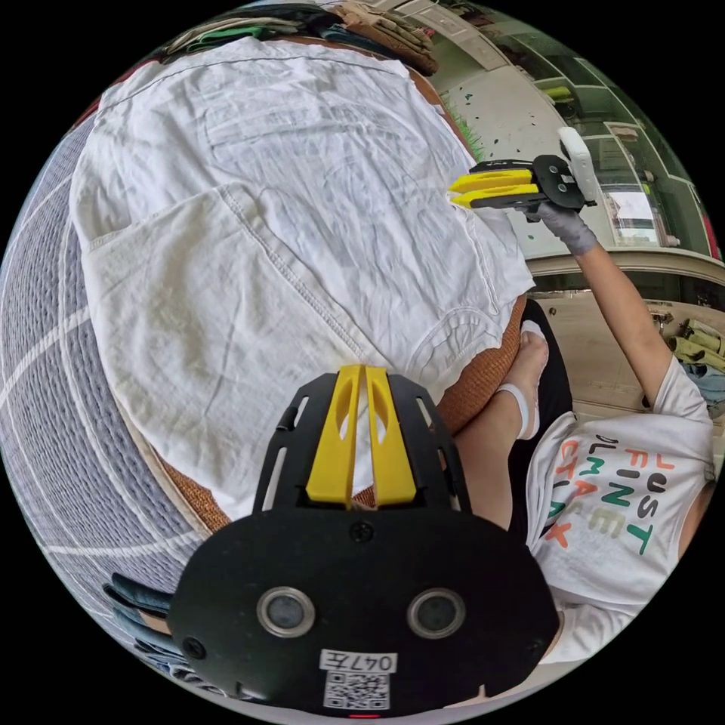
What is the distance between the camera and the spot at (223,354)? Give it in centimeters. 18.1
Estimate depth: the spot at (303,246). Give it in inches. 8.4
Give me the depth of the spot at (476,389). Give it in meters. 0.405
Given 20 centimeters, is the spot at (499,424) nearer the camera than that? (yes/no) No.
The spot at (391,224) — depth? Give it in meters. 0.277
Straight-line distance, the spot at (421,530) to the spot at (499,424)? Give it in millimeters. 449
